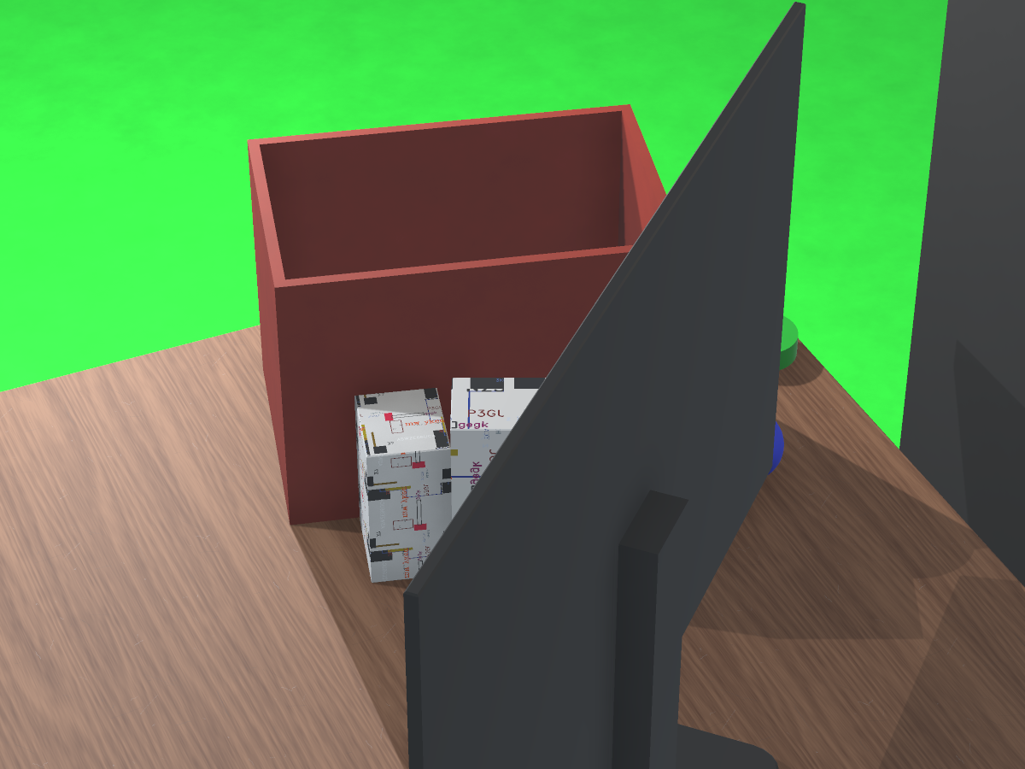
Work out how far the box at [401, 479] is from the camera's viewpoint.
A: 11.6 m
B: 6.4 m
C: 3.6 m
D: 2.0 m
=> D: 2.0 m
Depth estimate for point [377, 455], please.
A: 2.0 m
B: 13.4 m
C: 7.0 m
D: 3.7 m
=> A: 2.0 m
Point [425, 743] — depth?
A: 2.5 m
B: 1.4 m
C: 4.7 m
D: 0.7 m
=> B: 1.4 m
